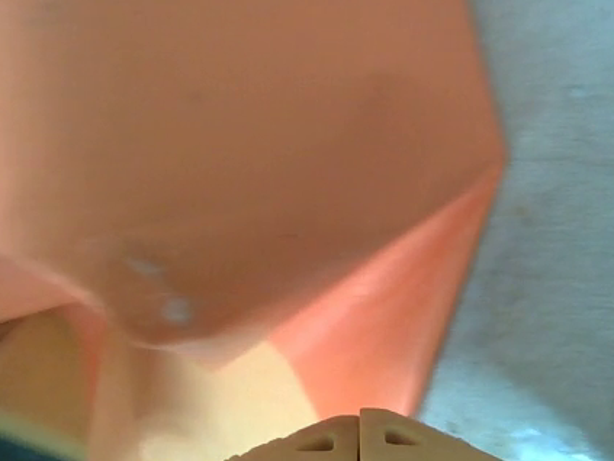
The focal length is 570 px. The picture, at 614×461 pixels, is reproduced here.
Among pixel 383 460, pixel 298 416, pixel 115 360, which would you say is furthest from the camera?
pixel 115 360

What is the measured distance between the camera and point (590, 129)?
81mm

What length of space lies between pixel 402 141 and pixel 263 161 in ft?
0.076

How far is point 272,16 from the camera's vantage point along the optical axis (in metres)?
0.085

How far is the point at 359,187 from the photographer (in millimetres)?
95

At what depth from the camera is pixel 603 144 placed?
8.0 centimetres

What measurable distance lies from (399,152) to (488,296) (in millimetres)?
30

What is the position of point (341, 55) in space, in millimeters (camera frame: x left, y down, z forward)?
(-5, -27, 88)

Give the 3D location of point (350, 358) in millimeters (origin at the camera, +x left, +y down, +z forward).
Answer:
(-10, 28, 124)

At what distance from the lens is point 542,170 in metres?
0.087

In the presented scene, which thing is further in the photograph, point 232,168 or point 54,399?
point 54,399

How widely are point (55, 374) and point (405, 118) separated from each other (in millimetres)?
117

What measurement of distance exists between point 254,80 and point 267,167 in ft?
0.044

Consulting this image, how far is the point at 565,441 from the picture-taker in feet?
0.300

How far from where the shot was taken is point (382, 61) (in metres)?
0.089

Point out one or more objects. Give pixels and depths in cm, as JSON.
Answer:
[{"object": "thin bright orange paper sheet", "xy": [187, 108], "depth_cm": 8.7}]

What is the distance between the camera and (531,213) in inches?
3.53

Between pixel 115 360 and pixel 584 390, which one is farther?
pixel 115 360
